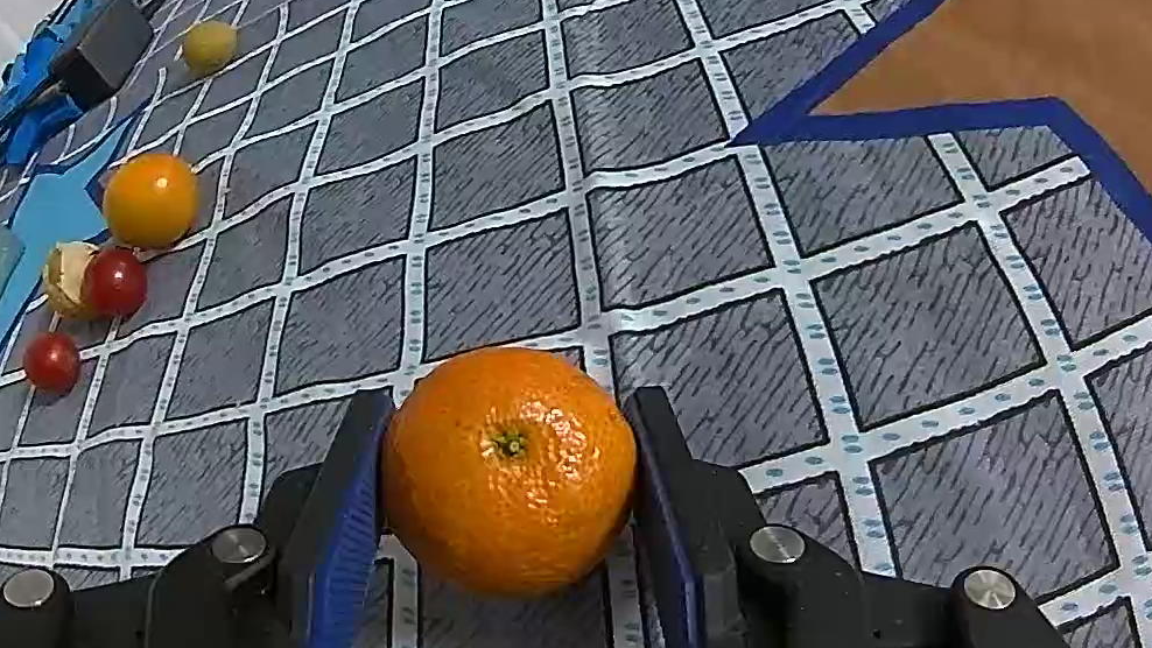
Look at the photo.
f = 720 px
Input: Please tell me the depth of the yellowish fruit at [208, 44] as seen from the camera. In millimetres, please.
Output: Roughly 310 millimetres.
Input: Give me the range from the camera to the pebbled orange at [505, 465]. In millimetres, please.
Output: It's 92 millimetres away.
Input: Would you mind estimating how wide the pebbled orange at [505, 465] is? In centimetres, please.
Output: About 3.6 centimetres, judging by the image.
